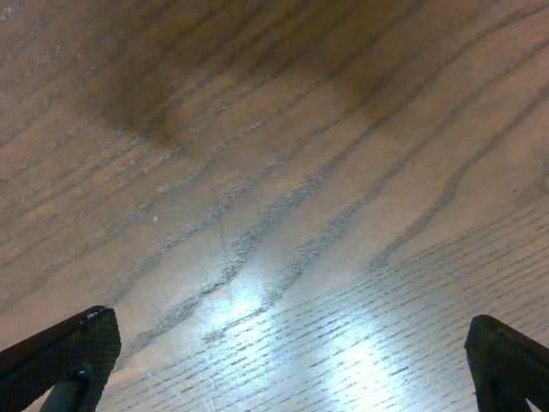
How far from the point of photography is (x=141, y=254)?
0.157m

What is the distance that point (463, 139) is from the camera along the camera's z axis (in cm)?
14.0

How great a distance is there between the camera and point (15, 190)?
15.1 cm

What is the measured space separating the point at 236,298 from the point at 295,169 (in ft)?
0.201

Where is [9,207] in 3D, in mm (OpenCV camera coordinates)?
(-107, 1, 153)

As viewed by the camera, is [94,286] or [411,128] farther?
[94,286]

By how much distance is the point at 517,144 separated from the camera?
0.459ft

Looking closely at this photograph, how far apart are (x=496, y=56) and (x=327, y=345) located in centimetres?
13.5

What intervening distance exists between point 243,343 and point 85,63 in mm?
130

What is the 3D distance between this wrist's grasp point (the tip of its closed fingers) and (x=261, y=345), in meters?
0.078

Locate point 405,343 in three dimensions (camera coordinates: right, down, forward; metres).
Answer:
(0.059, 0.062, 0.165)

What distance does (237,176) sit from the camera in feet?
0.483

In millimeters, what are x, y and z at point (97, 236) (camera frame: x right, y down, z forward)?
(-73, 12, 155)

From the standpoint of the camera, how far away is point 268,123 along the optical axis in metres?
0.141

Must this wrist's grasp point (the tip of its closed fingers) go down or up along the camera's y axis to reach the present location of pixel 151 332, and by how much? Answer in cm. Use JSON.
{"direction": "down", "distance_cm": 2.2}

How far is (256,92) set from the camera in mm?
138

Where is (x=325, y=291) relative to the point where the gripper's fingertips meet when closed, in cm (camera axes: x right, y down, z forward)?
(1.8, 0.2, 6.4)

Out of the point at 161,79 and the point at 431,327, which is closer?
the point at 161,79

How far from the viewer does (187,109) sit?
5.54 inches

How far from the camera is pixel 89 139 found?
0.145 meters

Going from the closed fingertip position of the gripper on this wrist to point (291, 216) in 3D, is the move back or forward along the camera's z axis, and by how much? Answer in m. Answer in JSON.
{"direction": "forward", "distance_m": 0.056}

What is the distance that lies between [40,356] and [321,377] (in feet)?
0.424

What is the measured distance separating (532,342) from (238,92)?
0.382ft

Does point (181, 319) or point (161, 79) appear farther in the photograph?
point (181, 319)

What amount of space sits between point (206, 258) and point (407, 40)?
0.115m
